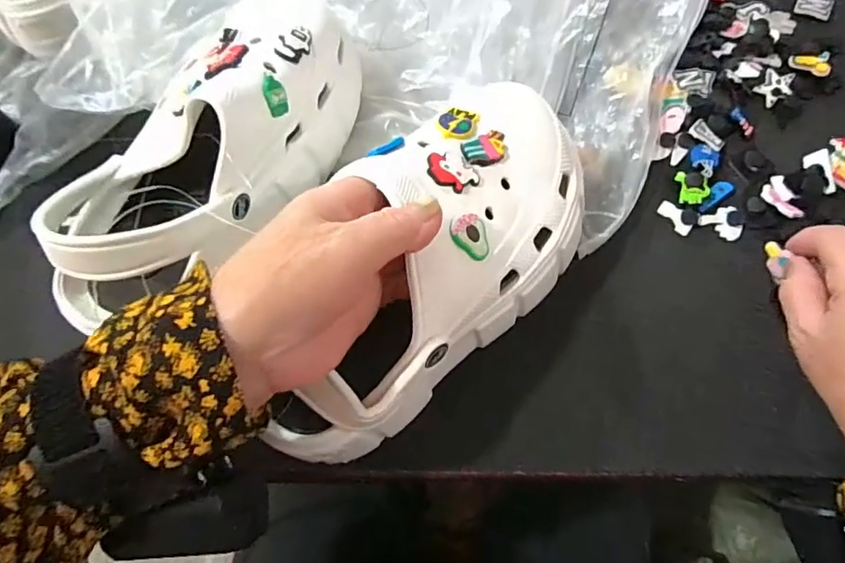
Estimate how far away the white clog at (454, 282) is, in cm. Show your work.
Edges: (262, 439), (573, 147)
Physical size ≈ 23.1 cm
Apparent size = √((573 − 262)² + (439 − 147)²) = 427 px
Focal length ≈ 530 px
Depth = focal length × physical size ÷ apparent size = 530 × 23.1 ÷ 427 = 28.7 cm
